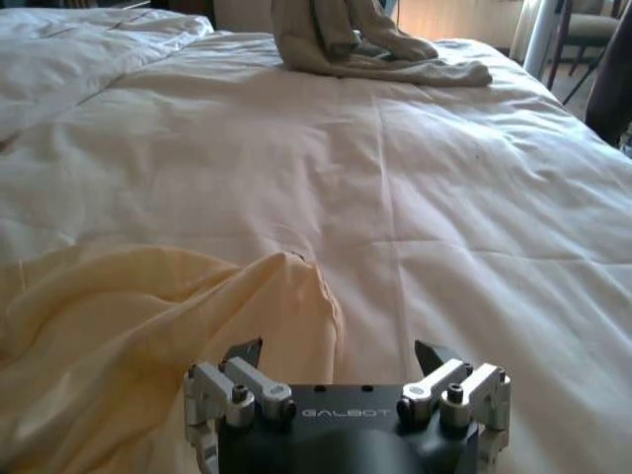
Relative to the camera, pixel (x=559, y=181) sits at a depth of 0.446 meters.
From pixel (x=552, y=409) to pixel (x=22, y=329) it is 0.426 meters.
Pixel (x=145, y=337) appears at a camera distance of 0.236 meters.
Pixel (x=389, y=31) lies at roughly 0.888 meters from the camera.
